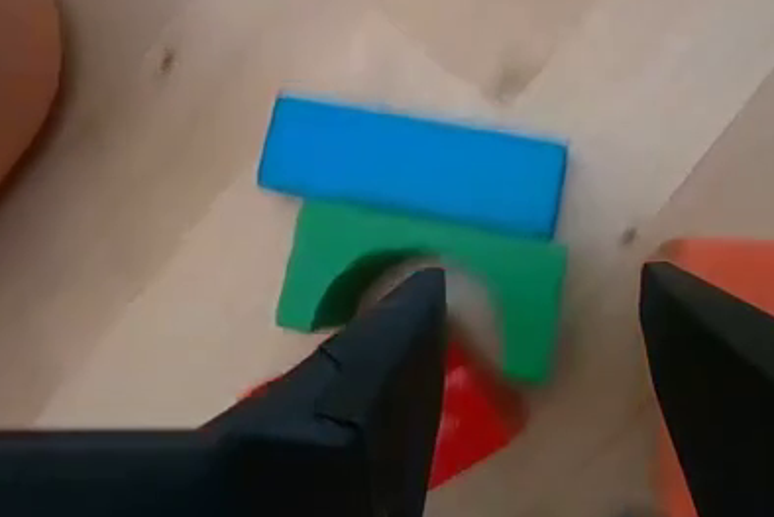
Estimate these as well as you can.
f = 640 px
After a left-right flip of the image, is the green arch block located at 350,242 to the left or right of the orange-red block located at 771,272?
Right

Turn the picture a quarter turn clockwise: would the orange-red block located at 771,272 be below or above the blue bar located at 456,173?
Below

